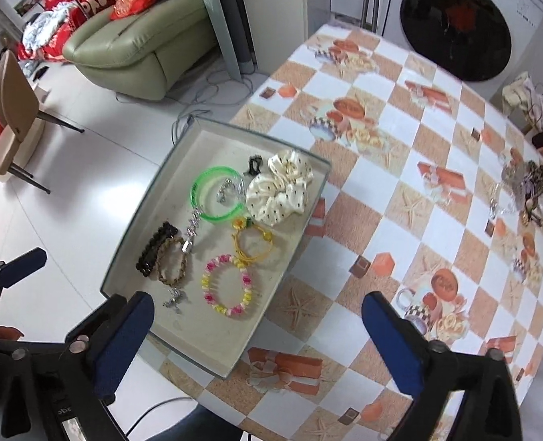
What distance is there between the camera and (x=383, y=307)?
9.3 centimetres

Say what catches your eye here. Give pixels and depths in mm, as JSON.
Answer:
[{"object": "bench", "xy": [404, 199], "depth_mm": 306}]

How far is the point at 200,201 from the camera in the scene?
32.4 centimetres

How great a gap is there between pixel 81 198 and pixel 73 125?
65.3 cm

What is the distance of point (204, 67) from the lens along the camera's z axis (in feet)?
3.747

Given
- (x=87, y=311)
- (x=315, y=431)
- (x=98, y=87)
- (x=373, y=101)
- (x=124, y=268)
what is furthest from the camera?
(x=98, y=87)

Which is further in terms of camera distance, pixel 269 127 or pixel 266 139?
pixel 269 127

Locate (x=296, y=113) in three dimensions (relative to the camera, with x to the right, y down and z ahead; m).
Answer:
(0.041, -0.165, 0.355)

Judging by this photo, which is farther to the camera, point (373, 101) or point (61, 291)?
point (61, 291)

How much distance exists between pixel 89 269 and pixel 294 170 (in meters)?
1.124

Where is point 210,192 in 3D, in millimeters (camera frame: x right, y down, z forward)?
(-83, -38, 326)

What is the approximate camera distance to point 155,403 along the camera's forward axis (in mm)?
739

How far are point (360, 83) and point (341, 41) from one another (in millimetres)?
131

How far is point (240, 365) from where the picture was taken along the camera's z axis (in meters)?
0.269

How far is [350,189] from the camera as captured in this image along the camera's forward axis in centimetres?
31.7

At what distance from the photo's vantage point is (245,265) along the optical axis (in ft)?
0.973

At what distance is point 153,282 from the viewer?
299mm

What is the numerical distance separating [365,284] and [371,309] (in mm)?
200
